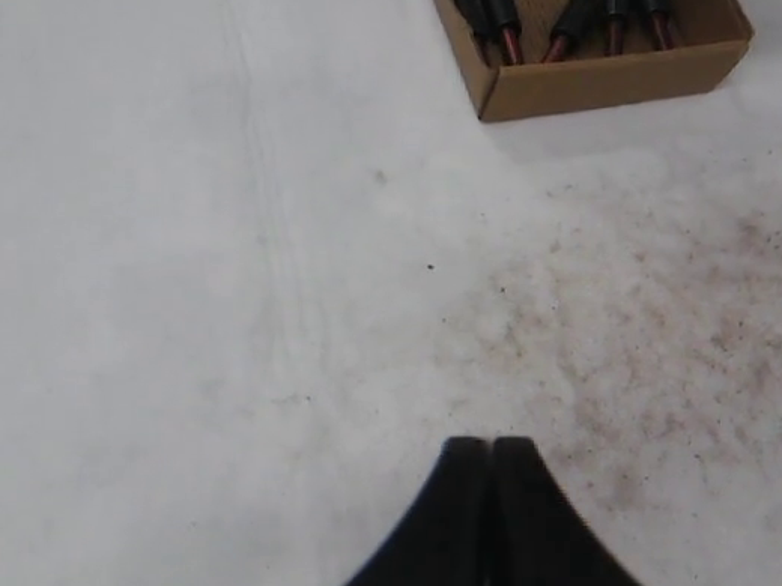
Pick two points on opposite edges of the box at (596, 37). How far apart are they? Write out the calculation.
Real span ~ 17.0 cm
Endpoints: (447, 37), (752, 37)
Span in the image = 752 - 447 = 305 px
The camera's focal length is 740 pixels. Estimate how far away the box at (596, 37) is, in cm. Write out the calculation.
Depth = focal length * real span / span in the image = 740 * 17.0 / 305 = 41.2 cm
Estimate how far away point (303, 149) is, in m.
0.37
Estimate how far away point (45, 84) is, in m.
0.35
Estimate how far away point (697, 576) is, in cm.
31.7
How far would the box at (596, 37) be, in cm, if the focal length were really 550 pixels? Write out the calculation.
Depth = focal length * real span / span in the image = 550 * 17.0 / 305 = 30.7 cm
